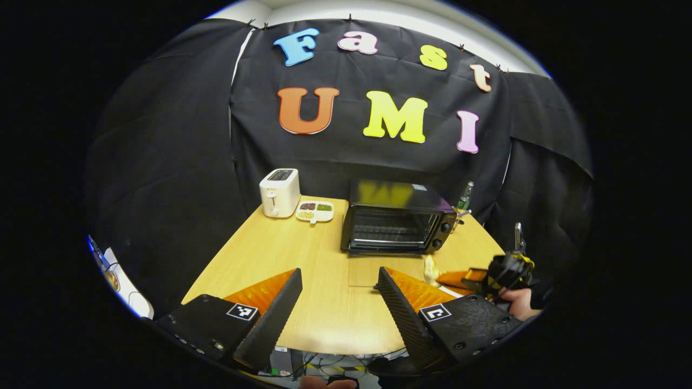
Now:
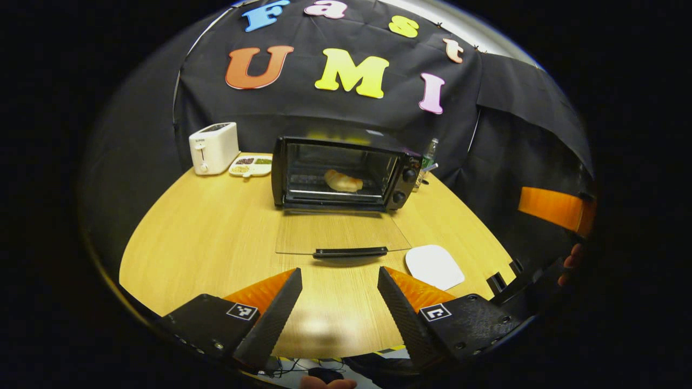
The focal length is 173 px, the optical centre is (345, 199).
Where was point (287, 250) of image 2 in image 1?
[353, 284]
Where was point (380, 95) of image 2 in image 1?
[422, 139]
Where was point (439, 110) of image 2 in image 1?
[475, 149]
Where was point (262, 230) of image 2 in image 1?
[333, 269]
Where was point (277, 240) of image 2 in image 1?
[344, 276]
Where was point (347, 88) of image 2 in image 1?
[392, 135]
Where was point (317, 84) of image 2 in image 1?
[365, 131]
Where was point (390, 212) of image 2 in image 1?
[429, 253]
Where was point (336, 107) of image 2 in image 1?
[383, 154]
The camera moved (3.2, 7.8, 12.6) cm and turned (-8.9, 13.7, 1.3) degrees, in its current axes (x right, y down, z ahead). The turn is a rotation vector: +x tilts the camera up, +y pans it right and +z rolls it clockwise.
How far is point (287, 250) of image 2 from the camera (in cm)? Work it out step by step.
Match in image 1: (353, 284)
Lens distortion: too large to triangulate
Estimated depth ≈ 28.8 cm
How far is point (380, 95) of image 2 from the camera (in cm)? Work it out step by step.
Match in image 1: (422, 139)
Lens distortion: too large to triangulate
Estimated depth ≈ 67.2 cm
